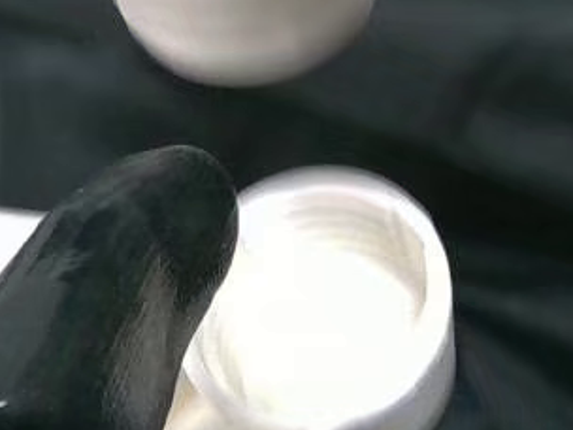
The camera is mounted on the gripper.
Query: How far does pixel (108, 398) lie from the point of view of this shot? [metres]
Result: approximately 0.066 metres
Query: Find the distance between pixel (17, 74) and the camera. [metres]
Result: approximately 0.230 metres
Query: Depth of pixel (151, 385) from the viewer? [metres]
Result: approximately 0.075 metres
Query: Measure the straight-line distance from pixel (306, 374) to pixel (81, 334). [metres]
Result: approximately 0.101 metres
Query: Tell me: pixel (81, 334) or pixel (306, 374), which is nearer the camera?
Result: pixel (81, 334)
